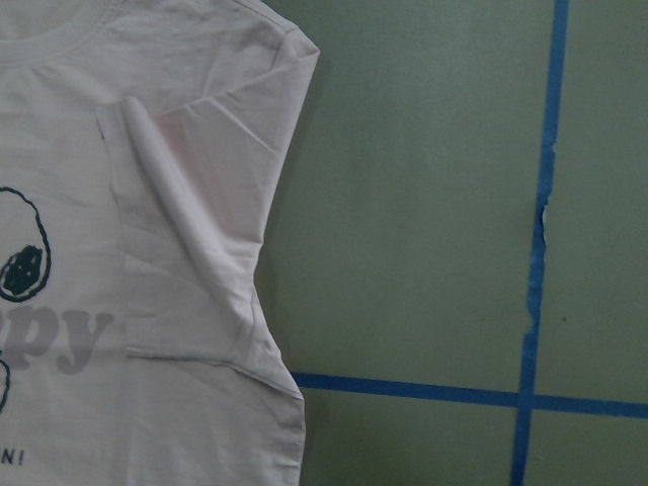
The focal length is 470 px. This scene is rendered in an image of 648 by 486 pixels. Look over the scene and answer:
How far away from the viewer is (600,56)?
321 mm

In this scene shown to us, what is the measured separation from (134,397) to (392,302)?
186mm

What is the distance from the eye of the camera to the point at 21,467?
1.029ft

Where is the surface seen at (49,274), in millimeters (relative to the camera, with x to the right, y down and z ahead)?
(-189, 23, 320)

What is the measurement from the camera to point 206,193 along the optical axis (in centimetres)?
32.0

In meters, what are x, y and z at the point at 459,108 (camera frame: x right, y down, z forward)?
(0.092, -0.091, 0.322)

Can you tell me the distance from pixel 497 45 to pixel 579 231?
13.9cm

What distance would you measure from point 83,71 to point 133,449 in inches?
10.33

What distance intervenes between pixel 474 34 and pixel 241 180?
0.190m

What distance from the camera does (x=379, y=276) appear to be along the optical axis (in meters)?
0.318

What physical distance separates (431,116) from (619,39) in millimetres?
140

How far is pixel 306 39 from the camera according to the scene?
0.324m

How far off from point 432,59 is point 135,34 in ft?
0.683

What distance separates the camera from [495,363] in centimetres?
31.4

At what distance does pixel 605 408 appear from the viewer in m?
0.312

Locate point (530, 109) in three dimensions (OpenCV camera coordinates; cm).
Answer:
(14.0, -9.0, 32.1)

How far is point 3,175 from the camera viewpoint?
0.324 metres

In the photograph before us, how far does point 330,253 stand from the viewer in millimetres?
320
